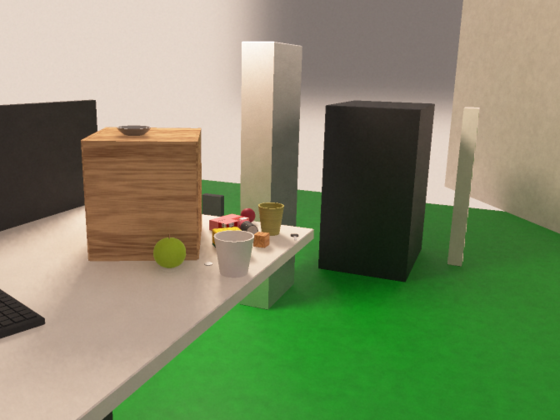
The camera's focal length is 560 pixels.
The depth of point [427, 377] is 2.42 metres.
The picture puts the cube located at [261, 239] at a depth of 1.36 metres.
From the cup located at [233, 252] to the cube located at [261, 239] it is 0.23 metres.
